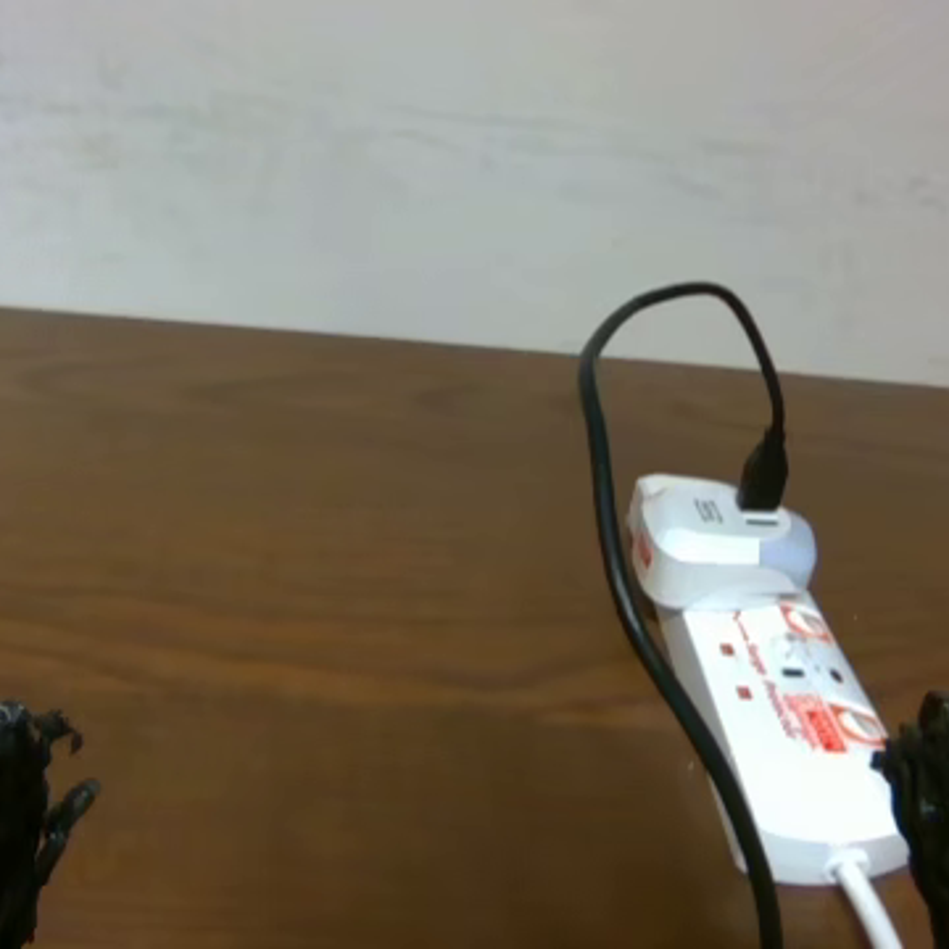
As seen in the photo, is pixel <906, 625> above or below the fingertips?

above

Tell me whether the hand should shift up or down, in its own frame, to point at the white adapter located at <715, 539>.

down

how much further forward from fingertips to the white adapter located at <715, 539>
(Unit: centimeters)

around 22.9 cm

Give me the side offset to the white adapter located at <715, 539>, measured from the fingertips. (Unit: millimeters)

right: 102 mm

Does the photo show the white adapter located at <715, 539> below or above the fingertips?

above

